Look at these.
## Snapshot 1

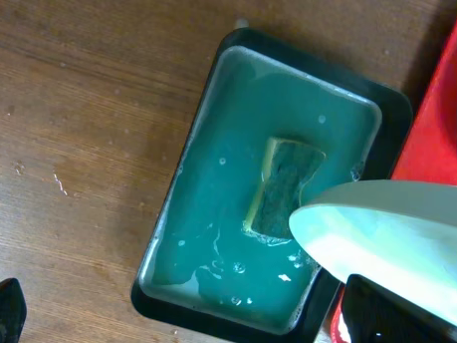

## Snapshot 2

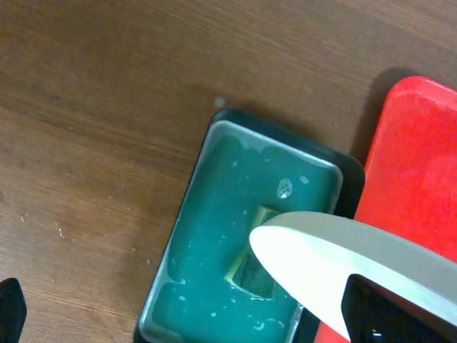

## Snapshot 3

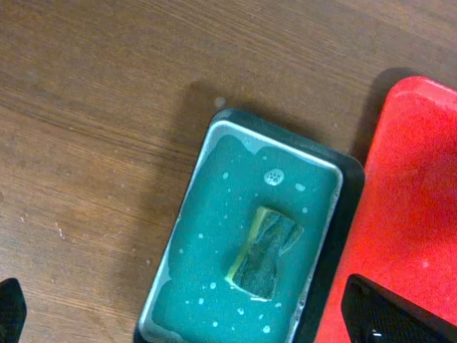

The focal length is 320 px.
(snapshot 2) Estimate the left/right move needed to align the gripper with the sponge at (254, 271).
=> 3 inches to the right.
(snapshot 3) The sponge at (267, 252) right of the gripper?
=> Yes.
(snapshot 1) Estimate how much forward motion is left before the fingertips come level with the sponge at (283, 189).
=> 8 inches.
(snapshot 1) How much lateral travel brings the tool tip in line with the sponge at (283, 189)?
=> 4 inches to the right.
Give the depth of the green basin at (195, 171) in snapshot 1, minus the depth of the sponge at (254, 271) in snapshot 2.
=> -2 inches.
